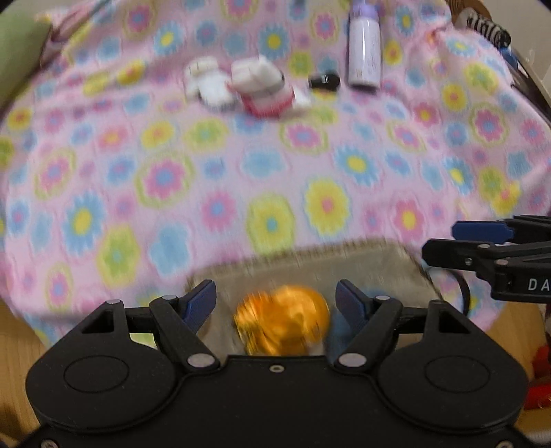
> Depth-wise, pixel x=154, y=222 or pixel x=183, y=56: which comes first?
pixel x=154, y=222
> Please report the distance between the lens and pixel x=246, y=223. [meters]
0.244
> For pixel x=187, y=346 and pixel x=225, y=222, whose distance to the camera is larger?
pixel x=225, y=222
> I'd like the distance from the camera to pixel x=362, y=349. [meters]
0.064
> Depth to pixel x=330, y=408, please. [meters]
0.044
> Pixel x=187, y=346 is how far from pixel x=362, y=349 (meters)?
0.050
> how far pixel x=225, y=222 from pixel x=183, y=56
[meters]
0.321
